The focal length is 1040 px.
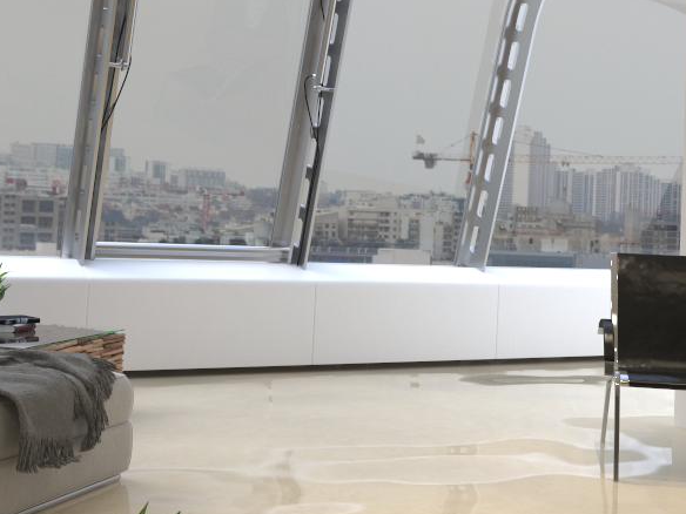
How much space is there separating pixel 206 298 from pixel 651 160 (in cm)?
423

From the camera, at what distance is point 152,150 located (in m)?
7.01

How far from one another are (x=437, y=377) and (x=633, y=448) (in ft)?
7.56

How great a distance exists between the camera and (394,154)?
7.79 metres

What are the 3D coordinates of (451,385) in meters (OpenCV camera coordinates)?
(0.72, 0.85, 6.93)

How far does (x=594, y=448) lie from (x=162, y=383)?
110 inches

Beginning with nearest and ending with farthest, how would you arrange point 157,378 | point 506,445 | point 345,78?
point 506,445
point 157,378
point 345,78

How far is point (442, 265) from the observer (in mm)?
8321

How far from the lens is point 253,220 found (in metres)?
7.49

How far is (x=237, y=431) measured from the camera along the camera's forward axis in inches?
206

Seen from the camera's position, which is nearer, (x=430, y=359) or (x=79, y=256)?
(x=79, y=256)

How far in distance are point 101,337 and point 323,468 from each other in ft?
5.30

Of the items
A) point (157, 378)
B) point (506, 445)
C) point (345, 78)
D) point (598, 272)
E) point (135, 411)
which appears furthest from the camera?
point (598, 272)

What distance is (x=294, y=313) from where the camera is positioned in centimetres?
719

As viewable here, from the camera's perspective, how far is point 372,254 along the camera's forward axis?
8.01 m

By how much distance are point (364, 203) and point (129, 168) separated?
1.79 metres

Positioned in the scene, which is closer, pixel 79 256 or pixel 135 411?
pixel 135 411

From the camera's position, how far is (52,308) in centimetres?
648

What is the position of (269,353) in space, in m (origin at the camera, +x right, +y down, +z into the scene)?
(-0.49, 0.65, 7.13)

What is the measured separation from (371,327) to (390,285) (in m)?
0.33

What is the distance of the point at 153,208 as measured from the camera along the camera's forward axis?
23.5 feet

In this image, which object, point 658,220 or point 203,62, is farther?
point 658,220

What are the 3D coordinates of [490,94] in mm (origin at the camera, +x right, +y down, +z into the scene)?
(1143, -1261, 7968)
